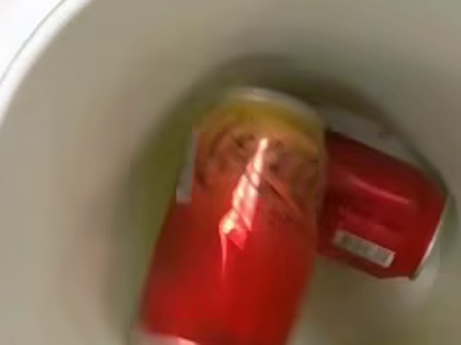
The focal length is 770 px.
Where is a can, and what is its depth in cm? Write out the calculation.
Position in the image: (374, 208)
Edge pixels: (378, 275), (388, 138)
Size in pixels = √((388 - 378)² + (275 - 138)²) = 137 px
True size ≈ 7.7 cm
Distance from the camera = focal length · true size / size in pixels = 770 · 7.7 / 137 = 43.3 cm
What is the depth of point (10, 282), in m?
0.250
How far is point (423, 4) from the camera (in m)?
0.265
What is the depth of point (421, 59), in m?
0.313
